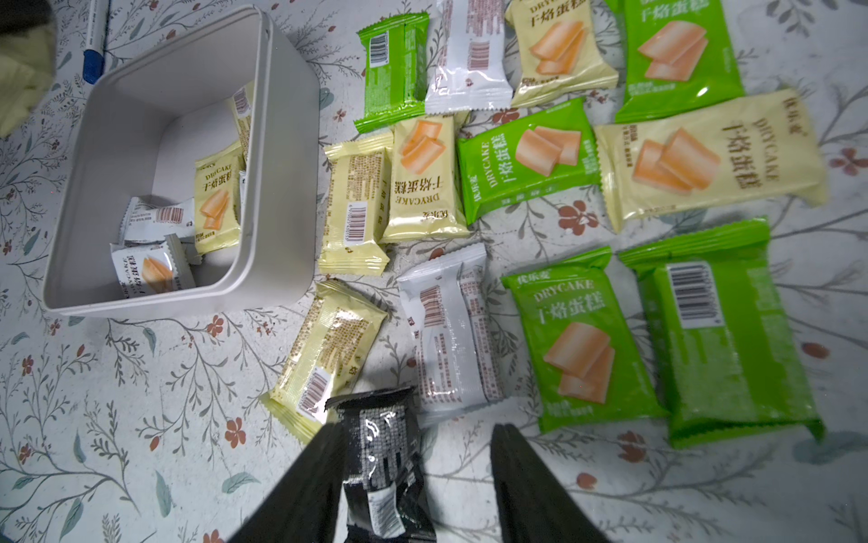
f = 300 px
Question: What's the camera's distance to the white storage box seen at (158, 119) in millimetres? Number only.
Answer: 297

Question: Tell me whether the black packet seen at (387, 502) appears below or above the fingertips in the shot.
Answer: below

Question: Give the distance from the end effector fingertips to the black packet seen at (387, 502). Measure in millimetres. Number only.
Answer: 75

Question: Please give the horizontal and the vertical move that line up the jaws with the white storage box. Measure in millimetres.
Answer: 260 to the left, 75 up

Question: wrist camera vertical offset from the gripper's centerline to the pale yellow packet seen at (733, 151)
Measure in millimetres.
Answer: 70 up

